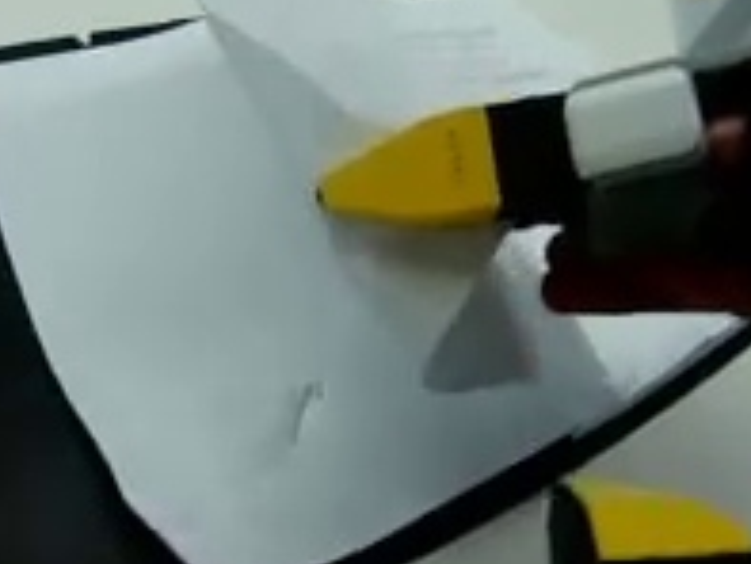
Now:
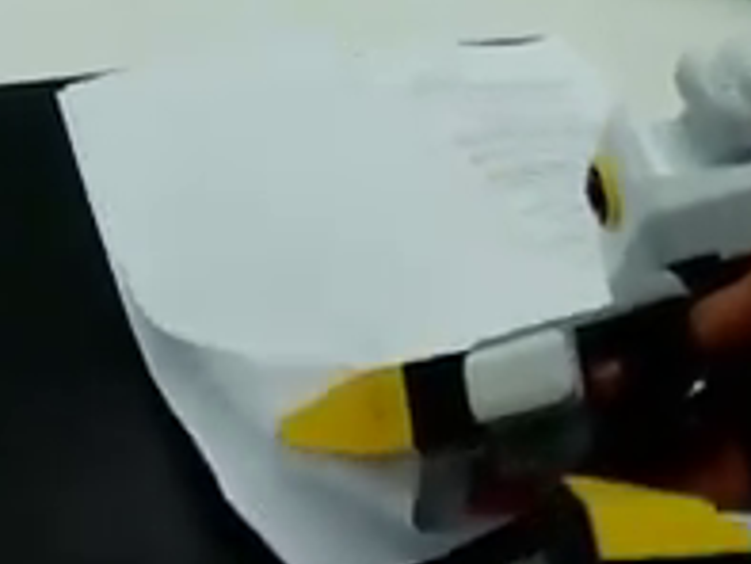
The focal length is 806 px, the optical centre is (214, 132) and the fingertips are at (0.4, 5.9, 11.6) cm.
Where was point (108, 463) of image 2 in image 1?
[43, 449]
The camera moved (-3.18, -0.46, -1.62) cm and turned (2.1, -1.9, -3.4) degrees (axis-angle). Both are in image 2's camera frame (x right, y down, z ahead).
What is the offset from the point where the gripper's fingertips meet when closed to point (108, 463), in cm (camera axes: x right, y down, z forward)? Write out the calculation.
Match in image 1: (43, 449)
Lens distortion: too large to triangulate
Depth by eye ~ 25.9 cm
Right of the camera ~ -3.6 cm
Down from the camera ~ 11.4 cm
Offset = (right, down, depth) - fingertips = (-3.6, 11.4, 25.9) - (0.4, 5.9, 11.6) = (-4.0, 5.5, 14.3) cm
Would the fingertips close on that exact spot? no
